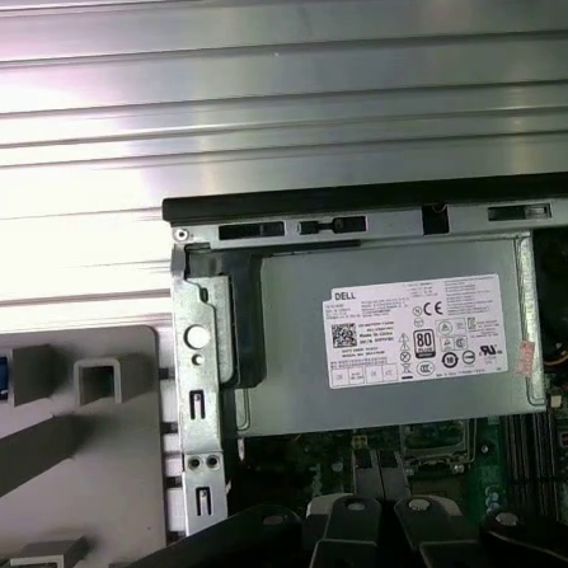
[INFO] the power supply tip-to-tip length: 11.8 cm
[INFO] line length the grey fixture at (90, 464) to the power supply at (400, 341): 27.2 cm
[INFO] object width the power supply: 7.8 cm
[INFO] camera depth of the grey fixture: 35.8 cm
